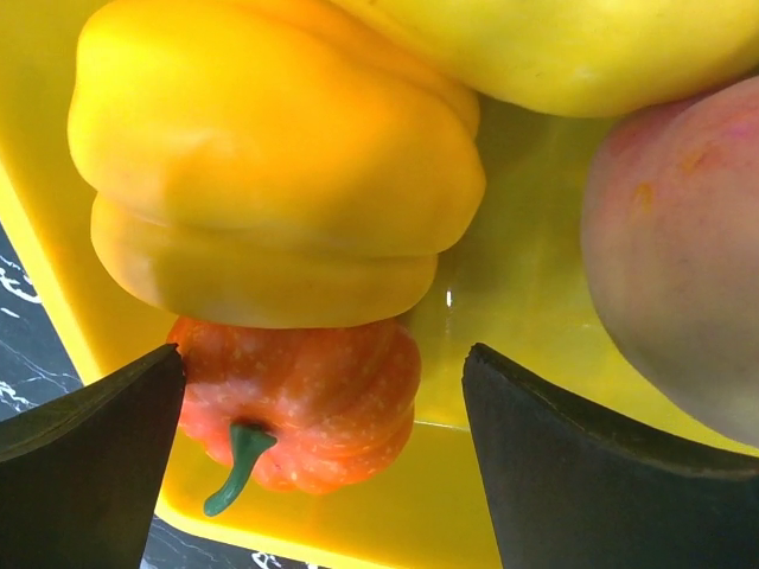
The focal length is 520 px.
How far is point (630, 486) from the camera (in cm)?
6.7
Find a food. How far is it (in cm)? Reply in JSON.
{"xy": [707, 208], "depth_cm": 7.3}
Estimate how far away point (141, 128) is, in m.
0.085
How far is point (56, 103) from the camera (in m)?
0.123
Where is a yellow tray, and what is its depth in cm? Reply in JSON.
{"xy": [407, 520], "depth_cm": 17.9}
